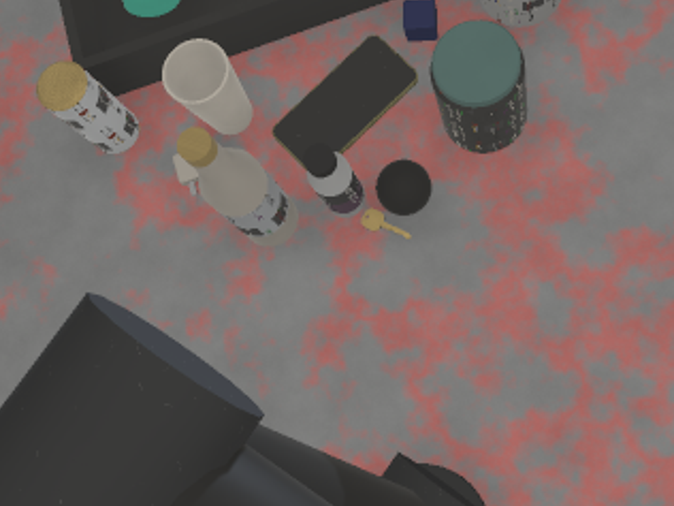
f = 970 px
Between the ball seen at (x=404, y=186) and the spot at pixel (x=133, y=24), the one lying at greater depth is the spot at pixel (x=133, y=24).
Seen from the camera, of the spot at pixel (x=259, y=26) and the spot at pixel (x=131, y=445) the further one is the spot at pixel (x=259, y=26).
The distance from the ball seen at (x=404, y=186) to the cup seen at (x=201, y=77) is 25.1 cm.
The spot at pixel (x=406, y=436) lies at a distance from the spot at pixel (x=184, y=304) of about 27.4 cm.
The distance from the camera to the cup seen at (x=201, y=77) is 102.6 cm.
The distance of the spot at pixel (x=259, y=26) from the spot at pixel (x=131, y=445) is about 72.0 cm.
The image puts the spot at pixel (x=532, y=500) at a depth of 90.6 cm.
